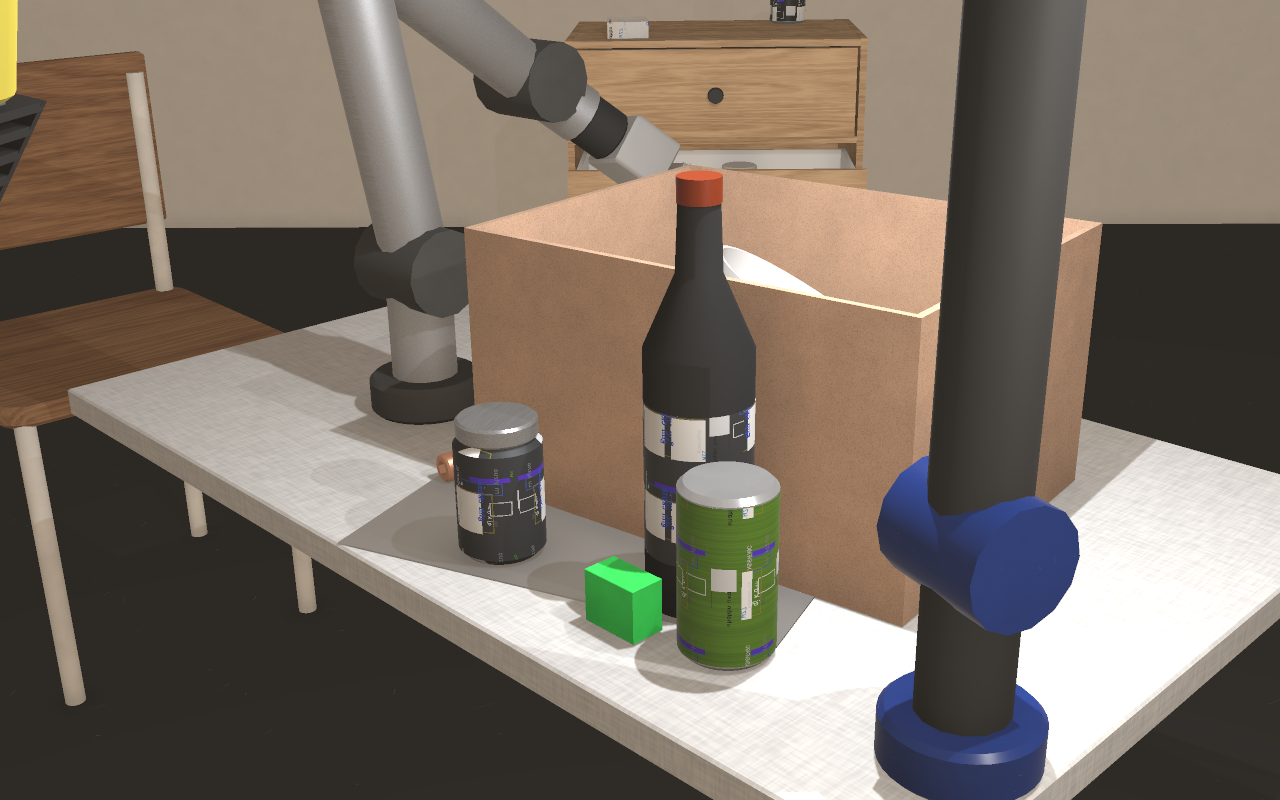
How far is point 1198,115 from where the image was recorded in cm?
440.6

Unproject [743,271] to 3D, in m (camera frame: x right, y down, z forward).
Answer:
(0.090, -0.112, 1.209)

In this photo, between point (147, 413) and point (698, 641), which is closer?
point (698, 641)

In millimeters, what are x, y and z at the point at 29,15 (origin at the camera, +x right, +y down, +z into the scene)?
(-1947, -1226, 4432)

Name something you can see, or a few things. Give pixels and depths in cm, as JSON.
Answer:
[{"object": "block", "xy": [623, 599], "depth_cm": 92.1}, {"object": "can", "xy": [727, 564], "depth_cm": 86.3}]

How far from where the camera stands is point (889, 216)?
1.192m

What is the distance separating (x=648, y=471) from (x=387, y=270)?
43.4 cm

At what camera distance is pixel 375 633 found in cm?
217.6

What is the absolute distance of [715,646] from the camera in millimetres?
886

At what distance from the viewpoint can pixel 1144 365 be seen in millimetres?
3276

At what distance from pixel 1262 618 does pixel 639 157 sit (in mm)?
795

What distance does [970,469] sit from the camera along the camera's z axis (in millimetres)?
714

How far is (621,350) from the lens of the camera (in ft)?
3.381

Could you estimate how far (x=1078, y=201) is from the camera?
14.826 ft

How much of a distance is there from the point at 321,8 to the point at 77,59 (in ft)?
3.844

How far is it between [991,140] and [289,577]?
75.08 inches

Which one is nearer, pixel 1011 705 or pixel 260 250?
pixel 1011 705

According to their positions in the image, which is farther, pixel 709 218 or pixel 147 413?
pixel 147 413
